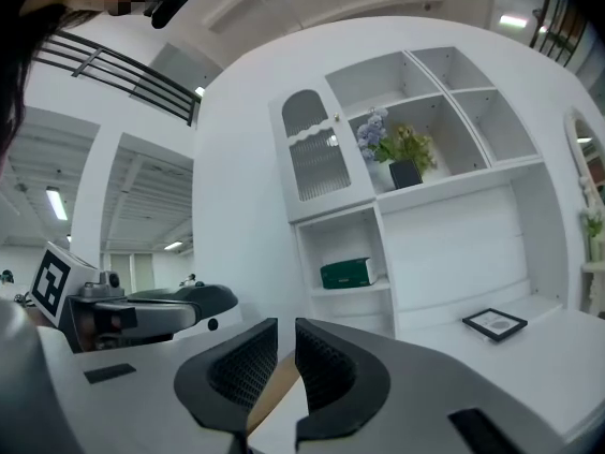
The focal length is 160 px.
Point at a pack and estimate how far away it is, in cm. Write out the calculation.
Location: (349, 274)
Edge pixels: (345, 261), (350, 288)
Apparent size = sqrt((350 - 345)^2 + (288 - 261)^2) = 27 px
Real size: about 8.4 cm
Depth = focal length * real size / apparent size = 160 * 8.4 / 27 = 49.8 cm
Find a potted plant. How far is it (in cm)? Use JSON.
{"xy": [403, 156], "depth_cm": 45.5}
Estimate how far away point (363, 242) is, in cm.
66.6
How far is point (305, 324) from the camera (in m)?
0.098
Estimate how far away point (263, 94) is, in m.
1.042
